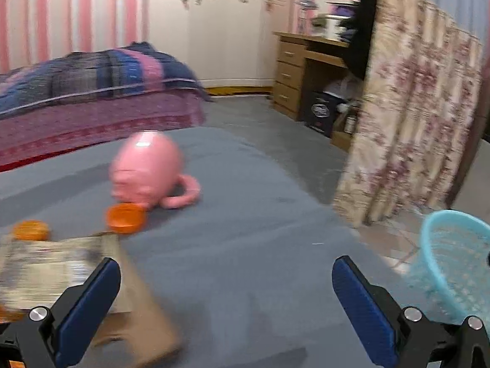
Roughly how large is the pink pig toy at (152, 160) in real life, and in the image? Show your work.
Real size ≈ 8.5 cm
Edge pixels: (151, 131), (156, 204)
Size in pixels = √((156 - 151)² + (204 - 131)²) = 73 px
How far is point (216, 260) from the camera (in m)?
0.238
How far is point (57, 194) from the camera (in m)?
0.293
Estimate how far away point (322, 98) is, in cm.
184.3
